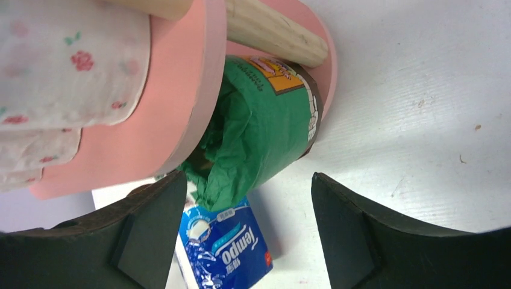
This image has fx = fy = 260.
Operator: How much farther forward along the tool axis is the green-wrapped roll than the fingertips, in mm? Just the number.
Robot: 33
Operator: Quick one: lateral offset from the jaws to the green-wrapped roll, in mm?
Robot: right 8
